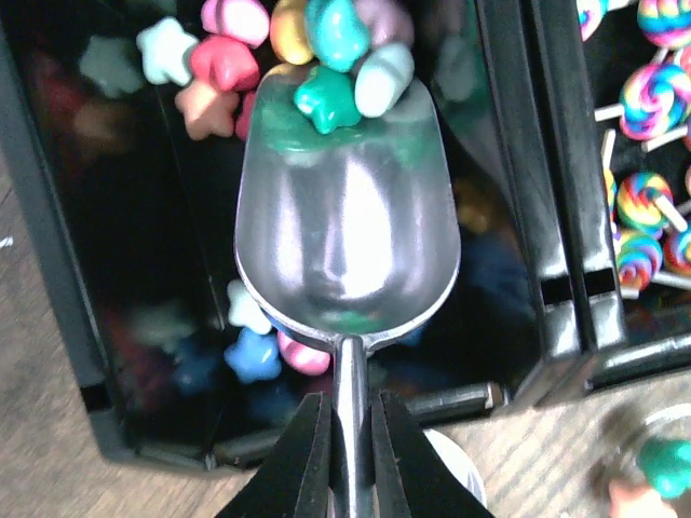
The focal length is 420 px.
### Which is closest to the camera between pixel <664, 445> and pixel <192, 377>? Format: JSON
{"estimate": "pixel <192, 377>"}

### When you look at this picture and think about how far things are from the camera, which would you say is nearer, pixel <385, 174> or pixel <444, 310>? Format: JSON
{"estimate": "pixel <385, 174>"}

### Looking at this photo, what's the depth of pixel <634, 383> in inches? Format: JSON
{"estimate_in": 5.7}

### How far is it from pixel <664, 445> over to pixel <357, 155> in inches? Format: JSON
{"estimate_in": 6.7}

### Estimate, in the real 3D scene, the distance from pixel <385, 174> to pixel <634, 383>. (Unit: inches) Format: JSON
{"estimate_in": 4.4}

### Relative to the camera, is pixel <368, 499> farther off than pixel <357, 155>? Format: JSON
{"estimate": false}

